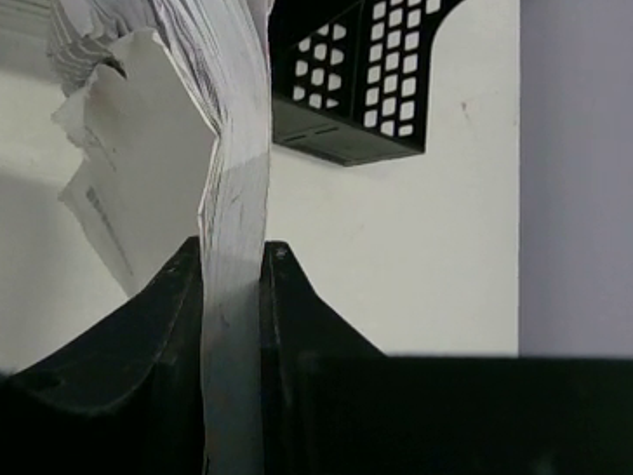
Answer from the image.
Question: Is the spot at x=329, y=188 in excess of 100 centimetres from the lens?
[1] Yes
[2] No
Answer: [2] No

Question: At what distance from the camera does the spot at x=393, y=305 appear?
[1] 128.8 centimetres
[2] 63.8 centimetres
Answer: [2] 63.8 centimetres

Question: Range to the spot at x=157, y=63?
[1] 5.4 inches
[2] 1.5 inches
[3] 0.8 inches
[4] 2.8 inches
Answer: [1] 5.4 inches

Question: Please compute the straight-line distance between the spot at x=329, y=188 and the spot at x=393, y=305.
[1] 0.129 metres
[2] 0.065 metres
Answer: [1] 0.129 metres

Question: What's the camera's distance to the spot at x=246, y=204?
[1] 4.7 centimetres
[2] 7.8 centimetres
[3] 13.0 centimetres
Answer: [3] 13.0 centimetres

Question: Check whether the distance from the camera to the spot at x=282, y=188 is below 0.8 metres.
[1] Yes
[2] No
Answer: [1] Yes

